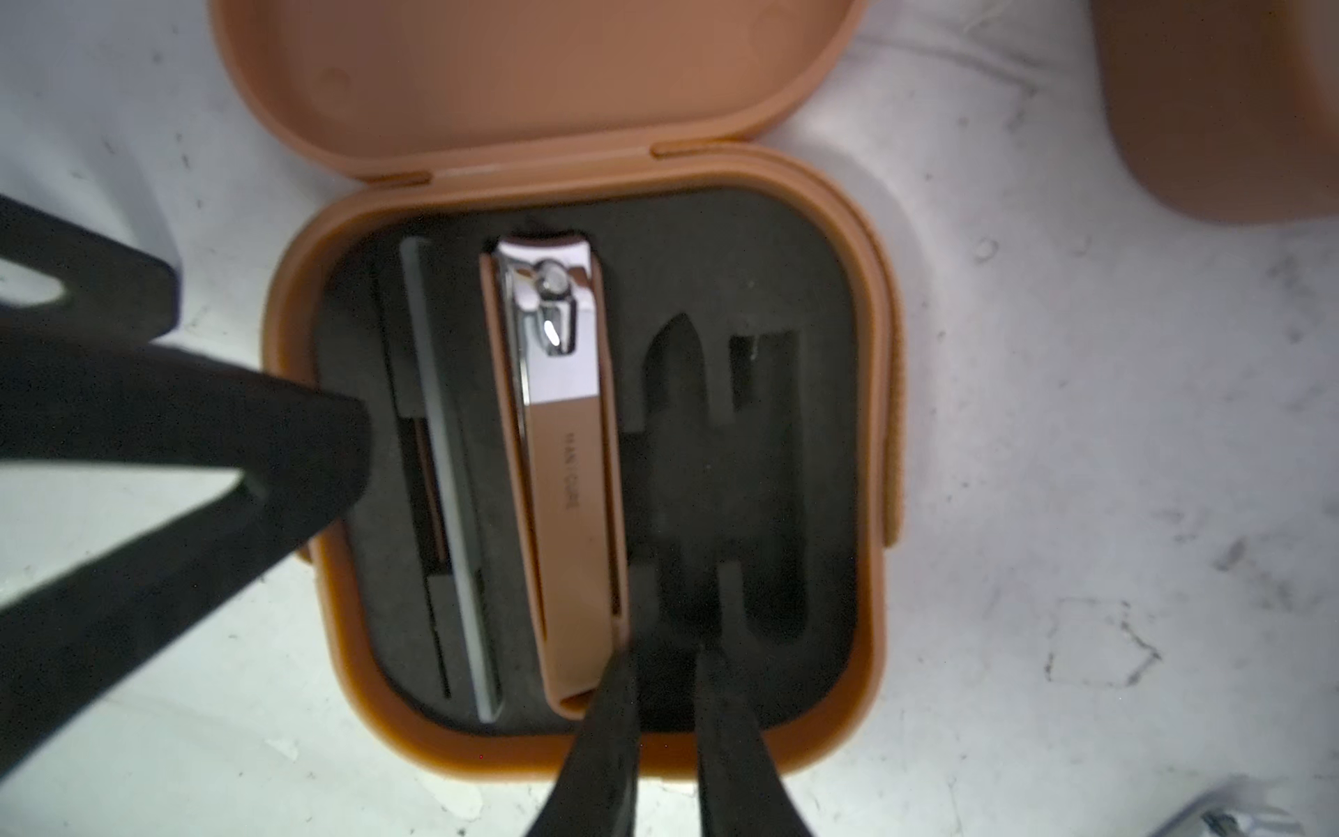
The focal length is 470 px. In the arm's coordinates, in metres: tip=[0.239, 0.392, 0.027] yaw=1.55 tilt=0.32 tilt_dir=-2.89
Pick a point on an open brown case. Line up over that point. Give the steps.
Open brown case: at (508, 755)
Going straight down, the gripper lands at: (664, 678)
Offset right in the picture ≈ -0.032 m
Offset up in the picture ≈ -0.017 m
Picture right, in the arm's axes = (cos(yaw), sin(yaw)) = (cos(1.55), sin(1.55)) = (0.021, 1.000)
Picture up, in the arm's axes = (-sin(yaw), cos(yaw)) = (-1.000, 0.021)
Move = offset right × picture right + offset up × picture up = -0.032 × (0.021, 1.000) + (-0.017) × (-1.000, 0.021) = (0.016, -0.032) m
New position = tip + move = (0.239, 0.392) + (0.016, -0.032) = (0.255, 0.360) m
Length of the move = √(0.016² + (-0.032)²) = 0.036 m
Already lined up (within 0.02 m)? 0.036 ≥ 0.02, so no
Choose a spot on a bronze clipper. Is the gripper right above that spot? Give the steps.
Bronze clipper: at (573, 472)
Going straight down, the gripper lands at: (664, 678)
Offset right in the picture ≈ -0.016 m
Offset up in the picture ≈ 0.042 m
Picture right, in the arm's axes = (cos(yaw), sin(yaw)) = (cos(1.55), sin(1.55)) = (0.021, 1.000)
Picture up, in the arm's axes = (-sin(yaw), cos(yaw)) = (-1.000, 0.021)
Move = offset right × picture right + offset up × picture up = -0.016 × (0.021, 1.000) + 0.042 × (-1.000, 0.021) = (-0.042, -0.015) m
New position = tip + move = (0.239, 0.392) + (-0.042, -0.015) = (0.197, 0.377) m
Length of the move = √((-0.042)² + (-0.015)²) = 0.045 m
Lined up (within 0.02 m)? 0.045 ≥ 0.02, so no
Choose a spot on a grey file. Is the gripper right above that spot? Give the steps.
Grey file: at (448, 472)
Going straight down, the gripper lands at: (664, 678)
Offset right in the picture ≈ -0.040 m
Offset up in the picture ≈ 0.040 m
Picture right, in the arm's axes = (cos(yaw), sin(yaw)) = (cos(1.55), sin(1.55)) = (0.021, 1.000)
Picture up, in the arm's axes = (-sin(yaw), cos(yaw)) = (-1.000, 0.021)
Move = offset right × picture right + offset up × picture up = -0.040 × (0.021, 1.000) + 0.040 × (-1.000, 0.021) = (-0.041, -0.039) m
New position = tip + move = (0.239, 0.392) + (-0.041, -0.039) = (0.198, 0.353) m
Length of the move = √((-0.041)² + (-0.039)²) = 0.057 m
Lined up (within 0.02 m)? 0.057 ≥ 0.02, so no
